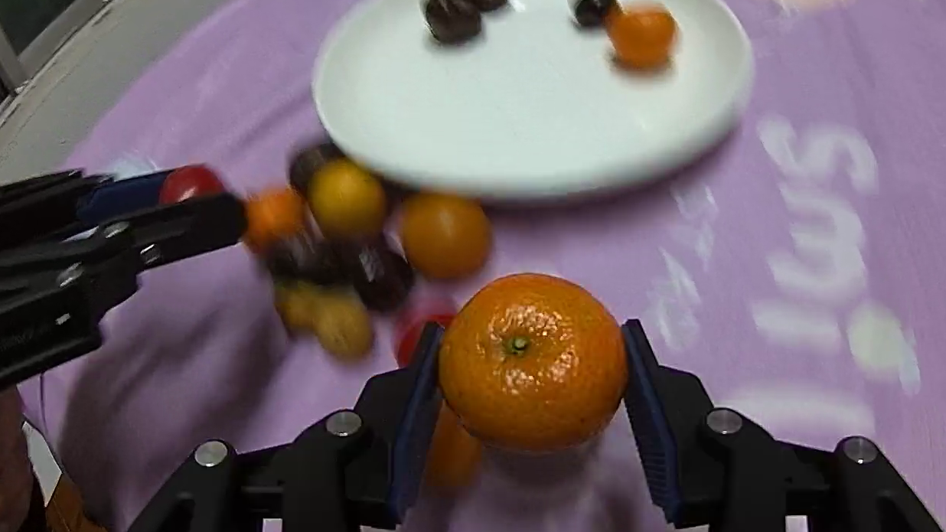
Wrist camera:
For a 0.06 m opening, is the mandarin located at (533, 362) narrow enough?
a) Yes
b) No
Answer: a
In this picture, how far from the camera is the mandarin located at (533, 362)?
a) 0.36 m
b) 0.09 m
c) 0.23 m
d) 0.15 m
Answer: b
